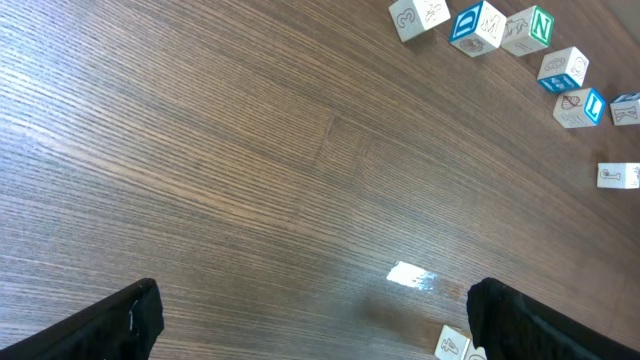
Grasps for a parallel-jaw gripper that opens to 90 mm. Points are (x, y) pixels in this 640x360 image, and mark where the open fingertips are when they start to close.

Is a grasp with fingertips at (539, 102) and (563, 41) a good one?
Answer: Yes

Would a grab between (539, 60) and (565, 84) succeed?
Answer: Yes

